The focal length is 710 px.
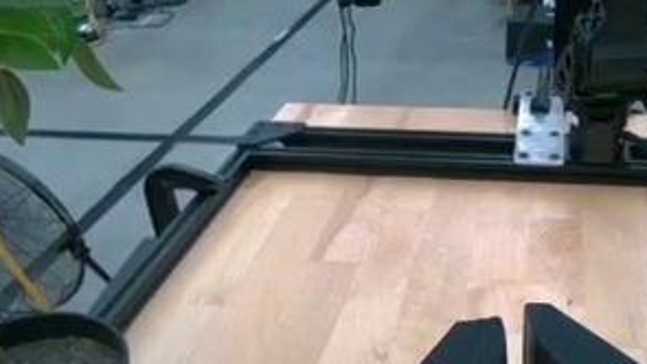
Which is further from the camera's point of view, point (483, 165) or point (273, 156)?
point (273, 156)

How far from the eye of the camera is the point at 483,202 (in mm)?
673

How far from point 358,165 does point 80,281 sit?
1382 mm

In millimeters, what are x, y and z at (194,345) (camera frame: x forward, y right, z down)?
(545, -94, 122)

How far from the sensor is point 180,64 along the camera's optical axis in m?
3.902

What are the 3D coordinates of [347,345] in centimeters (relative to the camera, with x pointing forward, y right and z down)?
(52.1, 1.9, 12.0)

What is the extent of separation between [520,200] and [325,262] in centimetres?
20.1

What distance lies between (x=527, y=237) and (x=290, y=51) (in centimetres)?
339.6

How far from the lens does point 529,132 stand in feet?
2.417

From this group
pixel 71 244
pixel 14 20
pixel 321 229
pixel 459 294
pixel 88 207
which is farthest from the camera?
pixel 88 207

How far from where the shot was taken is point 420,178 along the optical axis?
73.1 centimetres

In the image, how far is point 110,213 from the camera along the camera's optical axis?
259.5 centimetres

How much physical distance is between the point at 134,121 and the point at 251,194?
264.7cm

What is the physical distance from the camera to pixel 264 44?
402.5 cm

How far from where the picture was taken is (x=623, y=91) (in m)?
0.635

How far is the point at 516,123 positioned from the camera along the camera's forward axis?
79.4 cm

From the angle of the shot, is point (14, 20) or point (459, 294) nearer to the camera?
point (14, 20)

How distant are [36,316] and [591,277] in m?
0.398

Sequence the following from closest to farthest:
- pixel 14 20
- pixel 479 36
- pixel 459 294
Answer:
pixel 14 20 < pixel 459 294 < pixel 479 36

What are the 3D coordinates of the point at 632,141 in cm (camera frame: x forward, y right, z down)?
(68.2, 31.2, -4.2)

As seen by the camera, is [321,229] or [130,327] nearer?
[130,327]

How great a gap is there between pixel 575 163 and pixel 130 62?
361.4 cm

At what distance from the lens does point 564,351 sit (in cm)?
8.2
